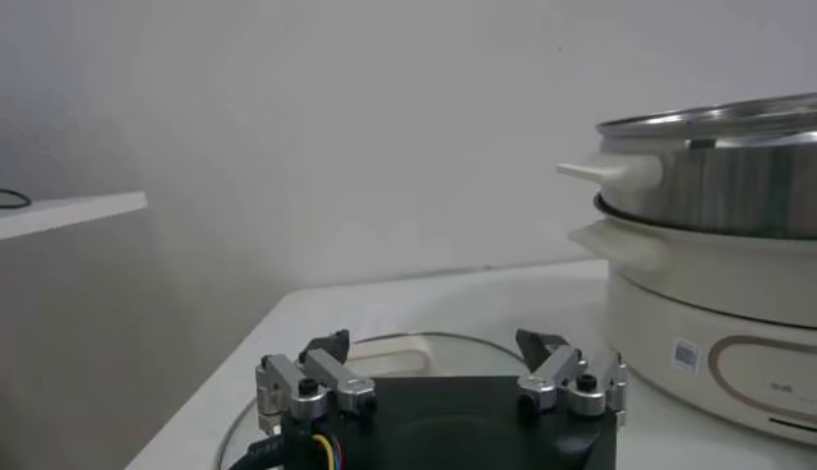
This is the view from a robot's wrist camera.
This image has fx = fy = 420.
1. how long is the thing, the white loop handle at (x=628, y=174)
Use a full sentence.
Lengthwise, the white loop handle at (x=628, y=174) comes in at around 8.5 cm.
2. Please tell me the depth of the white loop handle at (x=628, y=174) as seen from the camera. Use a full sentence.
The camera's distance to the white loop handle at (x=628, y=174) comes out to 30.2 cm.
